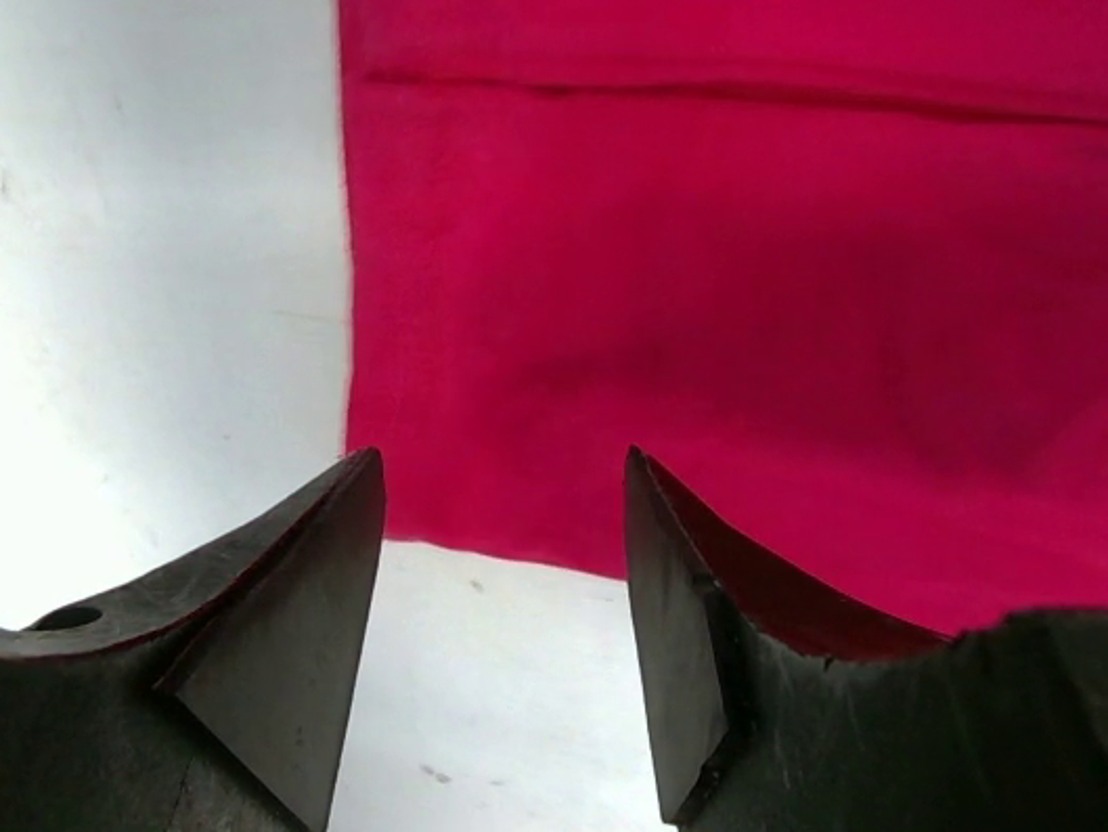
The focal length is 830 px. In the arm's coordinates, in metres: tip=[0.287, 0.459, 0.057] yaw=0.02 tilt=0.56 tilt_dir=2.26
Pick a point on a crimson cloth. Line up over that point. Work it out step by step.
Crimson cloth: at (767, 177)
Spot straight below the gripper: (570, 386)
Offset right in the image ≈ 0.036 m
Offset up in the image ≈ 0.049 m
Image right, in the arm's axes = (cos(yaw), sin(yaw)) = (cos(0.02), sin(0.02)) = (1.000, 0.020)
Image up, in the arm's axes = (-sin(yaw), cos(yaw)) = (-0.020, 1.000)
Move = offset right × image right + offset up × image up = 0.036 × (1.000, 0.020) + 0.049 × (-0.020, 1.000) = (0.035, 0.050) m
New position = tip + move = (0.287, 0.459) + (0.035, 0.050) = (0.322, 0.509) m
Distance to move = √(0.035² + 0.050²) = 0.061 m
Lined up before moving (within 0.02 m)? 0.061 ≥ 0.02, so no
